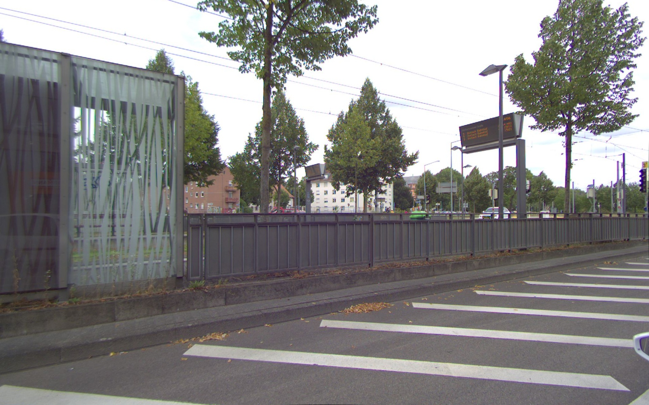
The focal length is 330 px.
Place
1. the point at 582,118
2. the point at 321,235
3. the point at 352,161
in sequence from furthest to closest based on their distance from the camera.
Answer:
the point at 352,161 → the point at 582,118 → the point at 321,235

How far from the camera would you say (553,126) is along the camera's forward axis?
11519 millimetres

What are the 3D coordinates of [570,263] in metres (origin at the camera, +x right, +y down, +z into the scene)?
(6.02, 1.39, 8.22)

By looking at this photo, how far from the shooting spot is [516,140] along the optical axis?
8653mm

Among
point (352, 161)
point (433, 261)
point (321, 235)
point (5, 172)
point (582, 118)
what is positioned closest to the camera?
point (5, 172)

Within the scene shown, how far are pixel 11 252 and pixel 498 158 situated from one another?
904cm

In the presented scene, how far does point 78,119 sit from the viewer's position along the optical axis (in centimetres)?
380

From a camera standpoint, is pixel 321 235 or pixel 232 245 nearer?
pixel 232 245

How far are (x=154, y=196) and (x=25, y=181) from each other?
1.27 metres

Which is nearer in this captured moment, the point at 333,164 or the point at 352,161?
the point at 352,161

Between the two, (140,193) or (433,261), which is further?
(433,261)

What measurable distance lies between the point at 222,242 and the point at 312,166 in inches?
546

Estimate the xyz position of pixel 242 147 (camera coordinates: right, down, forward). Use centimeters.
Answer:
(-740, -479, 2916)

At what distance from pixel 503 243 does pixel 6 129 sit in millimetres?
9082

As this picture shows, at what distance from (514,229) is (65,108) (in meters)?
8.99

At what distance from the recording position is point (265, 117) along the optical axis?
5.41 metres

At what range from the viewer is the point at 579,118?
35.4 feet

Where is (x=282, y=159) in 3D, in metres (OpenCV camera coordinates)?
(-3.97, -3.95, 29.86)

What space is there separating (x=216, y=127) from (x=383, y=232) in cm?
2254

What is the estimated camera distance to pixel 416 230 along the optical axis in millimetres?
6596

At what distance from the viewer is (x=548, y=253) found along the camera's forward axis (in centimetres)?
885

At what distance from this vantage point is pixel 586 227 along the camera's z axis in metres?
10.3

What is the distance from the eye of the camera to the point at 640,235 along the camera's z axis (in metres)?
12.4
